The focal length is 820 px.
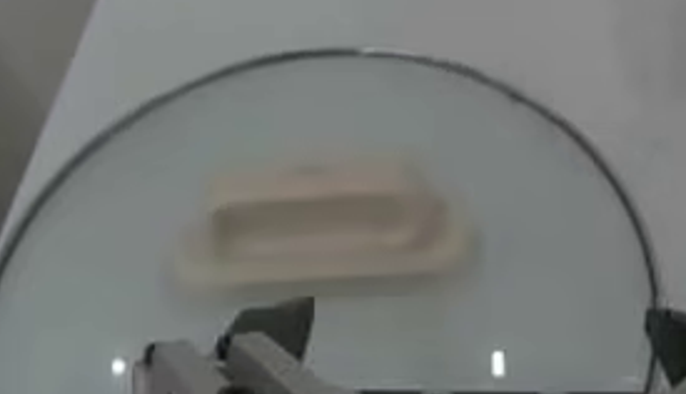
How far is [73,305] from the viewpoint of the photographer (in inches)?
13.83

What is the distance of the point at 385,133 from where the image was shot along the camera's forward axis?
393 millimetres

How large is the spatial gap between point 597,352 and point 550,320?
22 millimetres

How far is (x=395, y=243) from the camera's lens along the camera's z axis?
0.323 meters

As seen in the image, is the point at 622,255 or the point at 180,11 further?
the point at 180,11

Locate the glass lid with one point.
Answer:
(318,220)

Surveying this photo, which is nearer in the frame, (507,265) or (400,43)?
(507,265)

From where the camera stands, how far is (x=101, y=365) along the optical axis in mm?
334

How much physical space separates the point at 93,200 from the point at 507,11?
0.784 feet

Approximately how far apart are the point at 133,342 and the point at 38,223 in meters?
0.081

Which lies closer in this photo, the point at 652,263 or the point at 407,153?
the point at 652,263

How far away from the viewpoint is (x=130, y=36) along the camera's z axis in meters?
0.465

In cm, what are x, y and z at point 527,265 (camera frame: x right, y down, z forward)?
(7.7, 2.8, 34.0)

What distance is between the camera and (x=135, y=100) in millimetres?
430

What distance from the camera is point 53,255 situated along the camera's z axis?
369 millimetres

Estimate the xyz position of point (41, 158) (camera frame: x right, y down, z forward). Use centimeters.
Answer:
(-14.2, -1.9, 40.8)

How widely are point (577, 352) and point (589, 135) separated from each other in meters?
0.119

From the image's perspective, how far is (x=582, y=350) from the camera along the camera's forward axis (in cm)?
31.5
